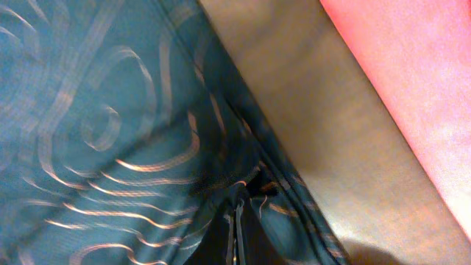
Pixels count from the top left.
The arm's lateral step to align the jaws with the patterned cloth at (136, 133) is 0.053 m left.
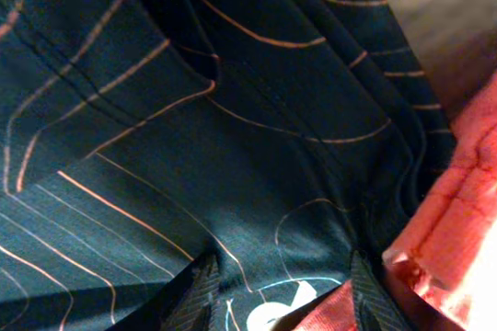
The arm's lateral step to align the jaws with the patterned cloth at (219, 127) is 0.017 m left.
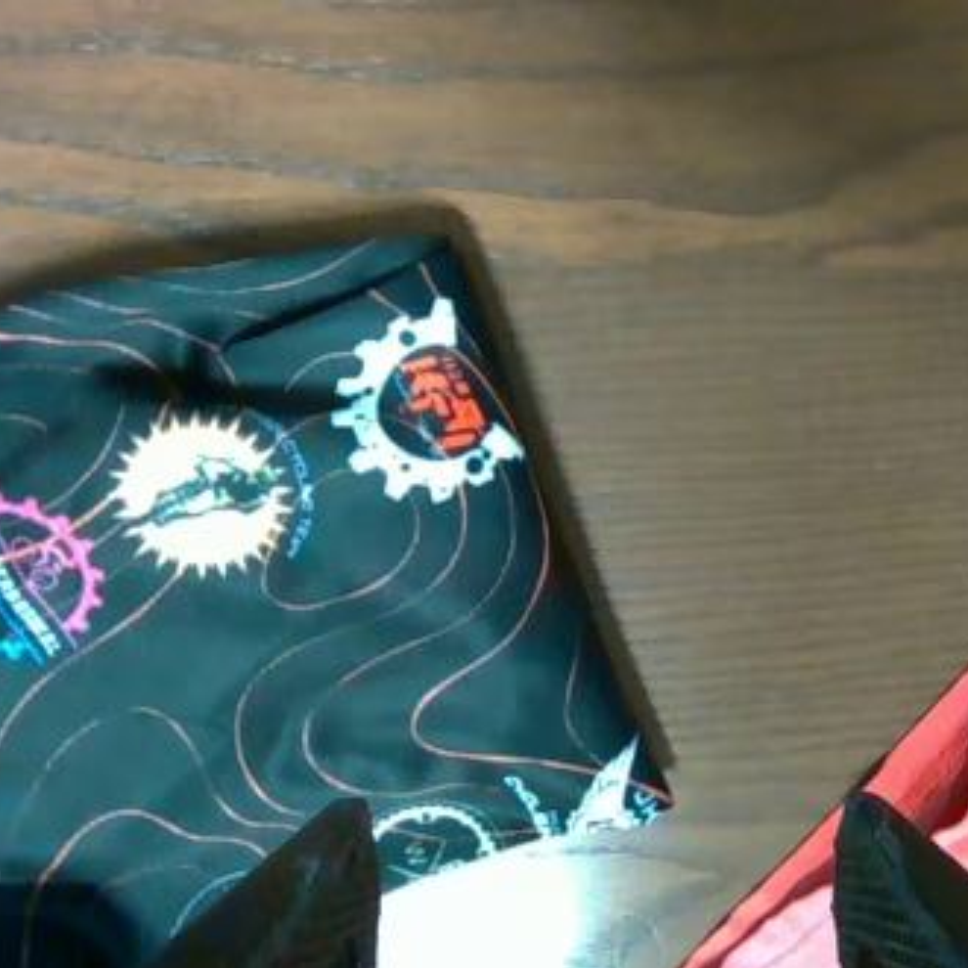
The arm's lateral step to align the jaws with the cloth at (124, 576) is 0.123 m left.
